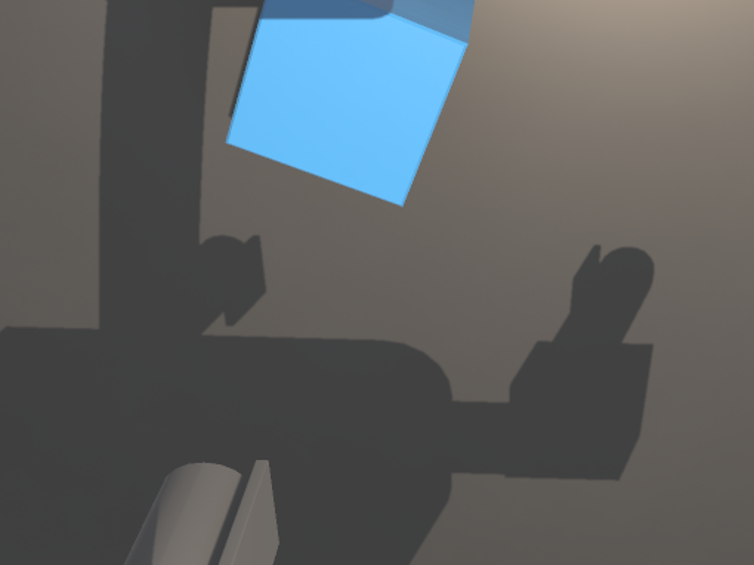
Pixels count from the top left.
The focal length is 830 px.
The approach depth from the fingertips to the block seen at (x=351, y=67) is about 85 millimetres.
Along the tool axis, the surface at (x=705, y=219) sits beyond the tool tip by 126 millimetres.
Laterally, the block seen at (x=351, y=67) lies away from the gripper tips by 38 millimetres to the left.
Relative to the jaws, the side-to-side position of the surface at (x=705, y=219) is 51 millimetres to the right.
The vertical component of the block seen at (x=351, y=67)'s offset from the gripper axis, in the wrist image, is 36 millimetres up.
